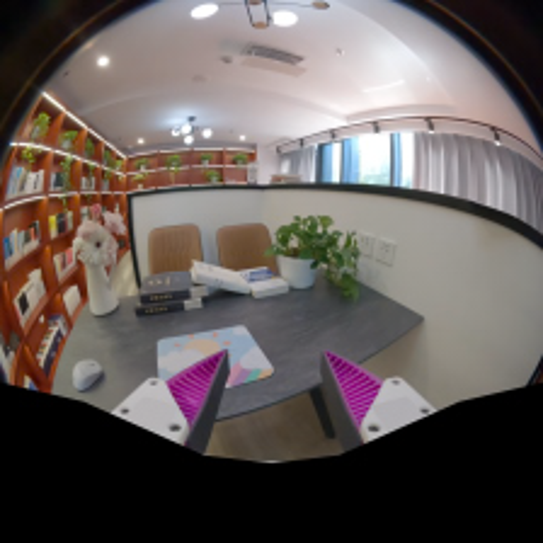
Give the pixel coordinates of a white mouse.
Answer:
[88,374]

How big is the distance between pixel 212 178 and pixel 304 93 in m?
3.168

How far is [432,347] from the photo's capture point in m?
0.566

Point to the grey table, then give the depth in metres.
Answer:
[267, 328], 0.587 metres

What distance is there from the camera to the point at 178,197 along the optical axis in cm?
147.4

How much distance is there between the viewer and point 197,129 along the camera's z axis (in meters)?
2.551

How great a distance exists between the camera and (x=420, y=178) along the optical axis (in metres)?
1.857

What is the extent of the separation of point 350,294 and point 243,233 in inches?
34.66

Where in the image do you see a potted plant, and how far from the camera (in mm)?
(316, 248), 734 mm

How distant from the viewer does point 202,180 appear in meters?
4.349

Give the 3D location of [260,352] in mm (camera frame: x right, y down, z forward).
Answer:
(-28, 198, 487)

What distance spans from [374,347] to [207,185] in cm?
158.7

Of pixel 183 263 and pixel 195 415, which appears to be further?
pixel 183 263

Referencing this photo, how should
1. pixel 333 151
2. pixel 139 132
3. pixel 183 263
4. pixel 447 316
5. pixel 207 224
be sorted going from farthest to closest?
pixel 333 151 → pixel 139 132 → pixel 207 224 → pixel 183 263 → pixel 447 316

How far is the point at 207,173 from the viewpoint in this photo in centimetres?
430.3

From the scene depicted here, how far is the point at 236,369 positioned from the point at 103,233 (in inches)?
21.98

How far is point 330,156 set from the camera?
3371 mm

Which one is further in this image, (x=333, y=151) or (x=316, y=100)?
(x=333, y=151)

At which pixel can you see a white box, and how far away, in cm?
[231,277], 77.8 cm

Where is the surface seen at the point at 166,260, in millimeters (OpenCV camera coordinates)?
(-769, -74, 1405)

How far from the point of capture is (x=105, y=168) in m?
2.334
